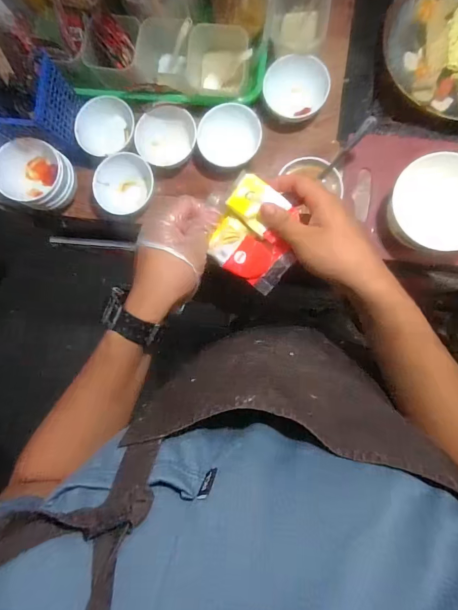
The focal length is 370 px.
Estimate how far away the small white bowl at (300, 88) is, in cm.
56.1
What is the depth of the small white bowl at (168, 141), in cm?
57.2
